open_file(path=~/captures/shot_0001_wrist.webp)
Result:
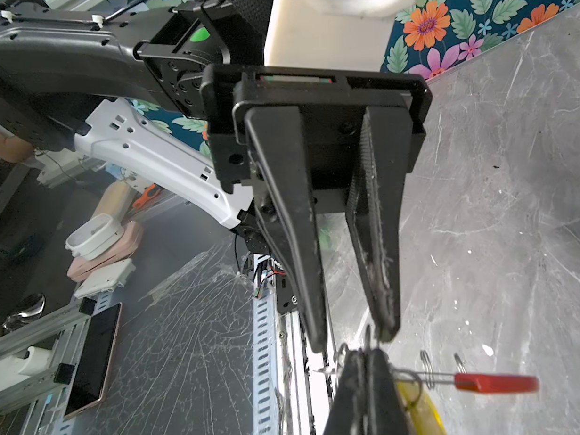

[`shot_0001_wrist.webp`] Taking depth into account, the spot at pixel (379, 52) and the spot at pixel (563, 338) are 0.380 meters apart.
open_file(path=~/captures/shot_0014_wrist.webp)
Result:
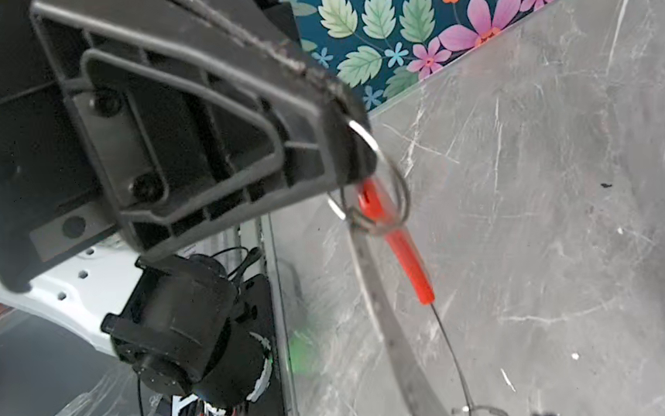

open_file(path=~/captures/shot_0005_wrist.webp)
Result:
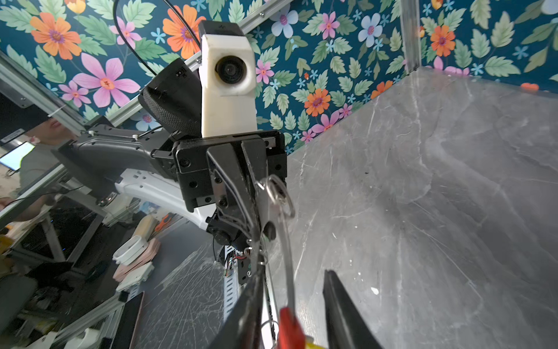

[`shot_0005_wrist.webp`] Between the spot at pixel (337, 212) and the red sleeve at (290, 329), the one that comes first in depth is the red sleeve at (290, 329).
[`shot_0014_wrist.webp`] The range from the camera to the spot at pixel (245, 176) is 0.107 meters.
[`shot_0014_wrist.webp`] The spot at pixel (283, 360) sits 0.508 meters from the camera.
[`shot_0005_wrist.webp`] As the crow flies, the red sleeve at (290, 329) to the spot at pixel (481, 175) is 0.478 meters.
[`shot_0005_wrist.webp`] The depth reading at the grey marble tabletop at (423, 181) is 0.427 meters.
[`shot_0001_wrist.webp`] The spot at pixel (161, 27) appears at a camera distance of 0.237 meters.
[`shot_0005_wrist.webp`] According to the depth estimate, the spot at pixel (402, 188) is 0.439 meters from the camera.
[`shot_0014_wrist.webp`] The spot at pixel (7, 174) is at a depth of 0.130 meters.
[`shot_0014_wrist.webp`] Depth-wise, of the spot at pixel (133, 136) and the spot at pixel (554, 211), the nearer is the spot at pixel (133, 136).
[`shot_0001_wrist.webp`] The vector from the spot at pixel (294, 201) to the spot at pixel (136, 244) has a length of 0.766 meters.
